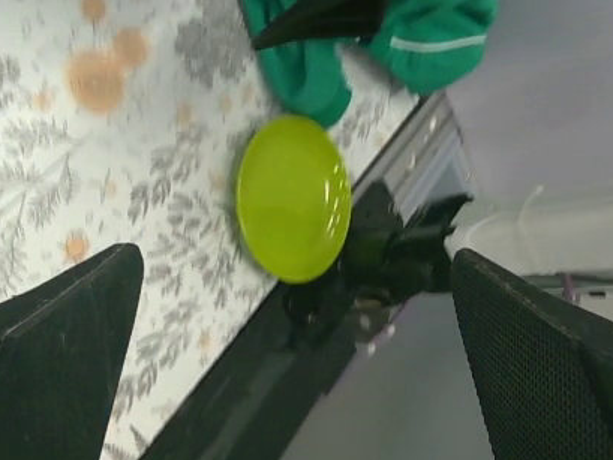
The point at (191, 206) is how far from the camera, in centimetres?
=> 47.8 centimetres.
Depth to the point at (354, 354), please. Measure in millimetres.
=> 632 millimetres.
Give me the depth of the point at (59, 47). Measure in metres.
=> 0.394 metres.
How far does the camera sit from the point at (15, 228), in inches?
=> 14.8 inches.
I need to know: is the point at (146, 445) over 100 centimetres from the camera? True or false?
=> False.
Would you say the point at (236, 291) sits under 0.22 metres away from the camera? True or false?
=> False.
